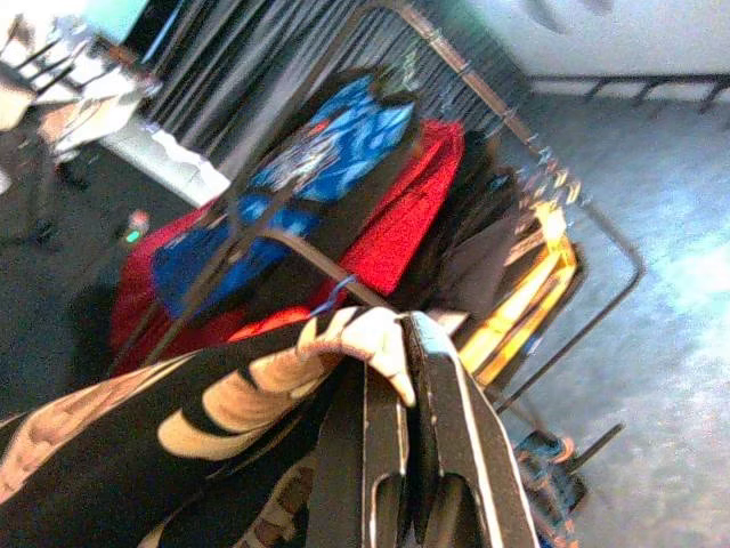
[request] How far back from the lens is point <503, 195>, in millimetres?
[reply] Roughly 857 millimetres from the viewpoint.
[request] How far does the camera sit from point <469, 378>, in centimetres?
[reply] 7.7 centimetres.
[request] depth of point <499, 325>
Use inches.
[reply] The camera is 34.2 inches from point <499, 325>.
